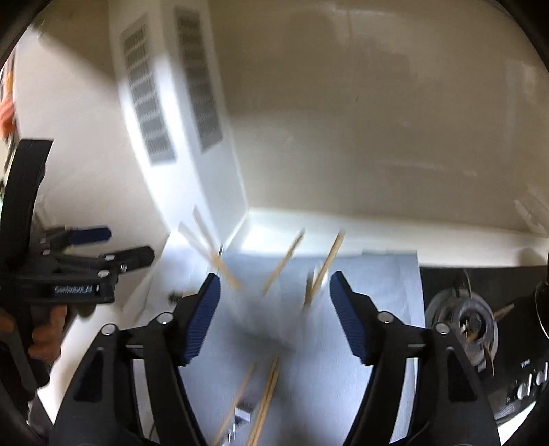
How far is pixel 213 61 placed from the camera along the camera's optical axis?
1.025 ft

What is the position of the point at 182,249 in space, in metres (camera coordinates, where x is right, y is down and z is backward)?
(-0.208, 0.054, -0.443)

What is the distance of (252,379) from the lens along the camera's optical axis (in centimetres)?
26.2

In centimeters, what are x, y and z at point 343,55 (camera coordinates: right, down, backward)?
(12.0, -29.4, -26.3)

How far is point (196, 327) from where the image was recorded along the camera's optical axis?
8.0 centimetres

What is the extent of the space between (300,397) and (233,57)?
596 millimetres

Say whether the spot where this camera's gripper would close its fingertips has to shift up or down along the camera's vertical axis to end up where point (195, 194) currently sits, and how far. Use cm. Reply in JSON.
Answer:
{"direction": "up", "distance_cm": 9.4}

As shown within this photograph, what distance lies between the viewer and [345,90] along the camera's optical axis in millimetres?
305

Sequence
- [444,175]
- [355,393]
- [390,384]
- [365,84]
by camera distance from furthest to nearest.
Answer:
[444,175] → [365,84] → [355,393] → [390,384]

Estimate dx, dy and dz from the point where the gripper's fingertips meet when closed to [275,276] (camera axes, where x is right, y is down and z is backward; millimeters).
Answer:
(2, 64, -279)

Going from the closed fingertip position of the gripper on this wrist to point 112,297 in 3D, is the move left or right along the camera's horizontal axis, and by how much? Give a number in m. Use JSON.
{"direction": "left", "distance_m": 0.101}

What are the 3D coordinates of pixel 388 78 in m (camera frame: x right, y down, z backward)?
(0.200, -0.258, -0.262)

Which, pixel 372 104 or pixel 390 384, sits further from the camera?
pixel 372 104

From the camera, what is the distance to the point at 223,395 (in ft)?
0.785

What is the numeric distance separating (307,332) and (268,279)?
139 millimetres

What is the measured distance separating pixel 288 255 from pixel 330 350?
0.750 ft

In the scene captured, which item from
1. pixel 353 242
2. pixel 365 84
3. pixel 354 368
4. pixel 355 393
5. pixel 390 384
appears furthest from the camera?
pixel 353 242

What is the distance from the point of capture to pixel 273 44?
0.280 m

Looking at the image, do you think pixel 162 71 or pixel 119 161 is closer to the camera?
pixel 162 71

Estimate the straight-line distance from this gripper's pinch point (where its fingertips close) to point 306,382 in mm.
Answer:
235

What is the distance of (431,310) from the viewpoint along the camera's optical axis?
0.289 meters

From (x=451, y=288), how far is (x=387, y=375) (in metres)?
0.431

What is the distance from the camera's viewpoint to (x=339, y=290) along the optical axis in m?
0.102

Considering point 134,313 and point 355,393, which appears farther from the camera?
point 134,313

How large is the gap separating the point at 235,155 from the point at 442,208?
49.4 centimetres

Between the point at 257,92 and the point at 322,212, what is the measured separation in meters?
0.301

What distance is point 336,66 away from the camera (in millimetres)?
280
